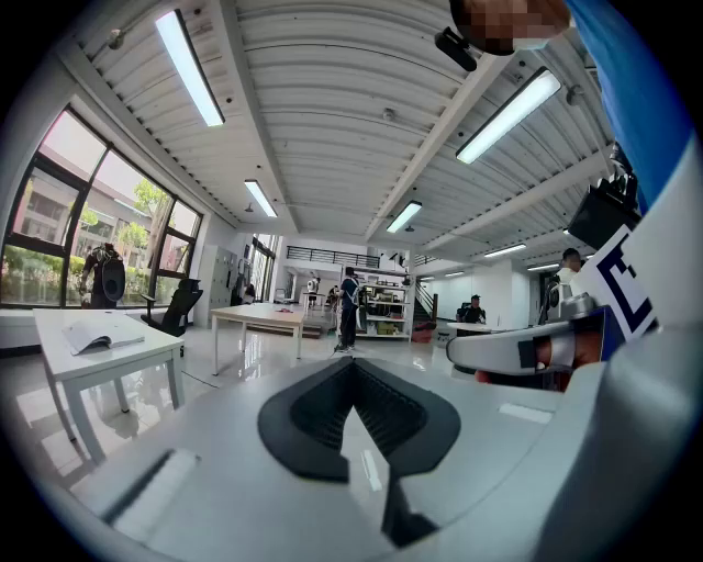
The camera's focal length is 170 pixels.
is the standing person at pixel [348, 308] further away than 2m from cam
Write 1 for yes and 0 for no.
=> 1
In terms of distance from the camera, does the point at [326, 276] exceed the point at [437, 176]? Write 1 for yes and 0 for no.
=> 1
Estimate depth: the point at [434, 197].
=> 2.58m
